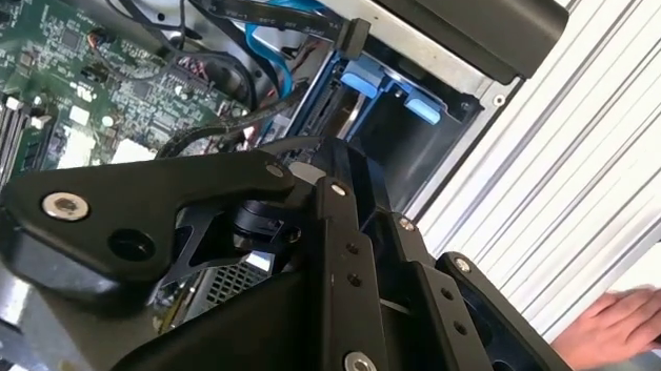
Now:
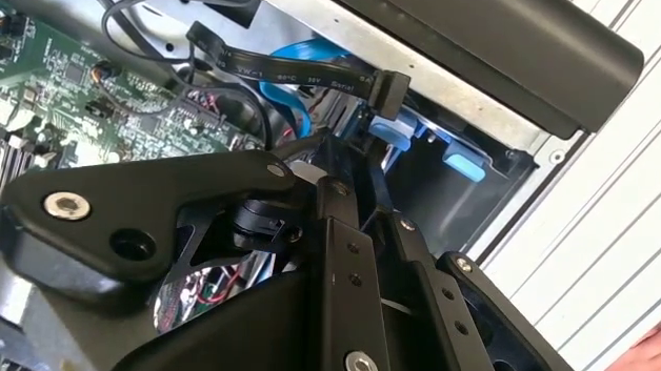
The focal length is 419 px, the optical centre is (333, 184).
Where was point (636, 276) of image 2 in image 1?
[591, 241]
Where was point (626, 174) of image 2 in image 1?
[582, 145]
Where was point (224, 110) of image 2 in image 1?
[213, 77]
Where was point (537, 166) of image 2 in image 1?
[482, 108]
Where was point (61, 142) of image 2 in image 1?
[56, 106]
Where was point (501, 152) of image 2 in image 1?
[455, 101]
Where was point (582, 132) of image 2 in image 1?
[519, 79]
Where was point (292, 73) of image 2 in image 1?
[271, 16]
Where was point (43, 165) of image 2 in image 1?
[39, 127]
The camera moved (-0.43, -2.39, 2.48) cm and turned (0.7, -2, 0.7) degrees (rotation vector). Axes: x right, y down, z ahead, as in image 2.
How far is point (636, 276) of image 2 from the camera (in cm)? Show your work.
Match in image 1: (591, 241)
Lens distortion: small
With the camera's turn undone = (591, 241) rotated by (-0.7, 2, -0.7) degrees = (613, 244)
Shift in y = 244 - 276 = -32 px
Pixels from centre = 244 - 184 = 60 px
Depth = (focal length · move down - pixels from centre · move ahead) / shift = (419 · (-2.39) - 60 · 2.48) / (-32) = (-1001.41 - 148.8) / (-32) = -1150.21 / (-32) = 35.9 cm
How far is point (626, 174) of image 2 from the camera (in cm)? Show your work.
Match in image 1: (582, 145)
Lens distortion: small
With the camera's turn undone = (582, 145) rotated by (-0.7, 2, -0.7) degrees = (601, 146)
Shift in y = 146 - 174 = -28 px
Pixels from centre = 146 - 184 = -38 px
Depth = (focal length · move down - pixels from centre · move ahead) / shift = (419 · (-2.39) - (-38) · 2.48) / (-28) = (-1001.41 - (-94.24)) / (-28) = -907.17 / (-28) = 32.4 cm
